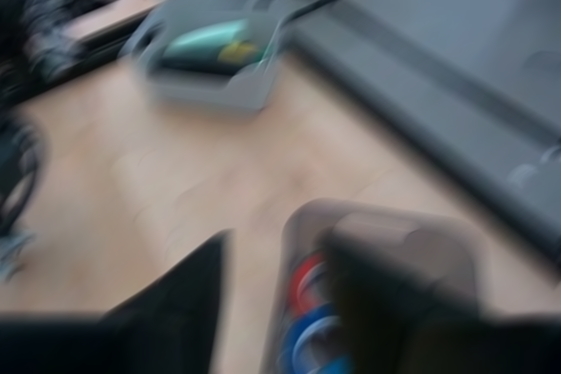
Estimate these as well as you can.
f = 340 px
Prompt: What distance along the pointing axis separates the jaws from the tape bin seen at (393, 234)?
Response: 6.6 inches.

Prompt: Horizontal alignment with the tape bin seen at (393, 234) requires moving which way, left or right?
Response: Right.

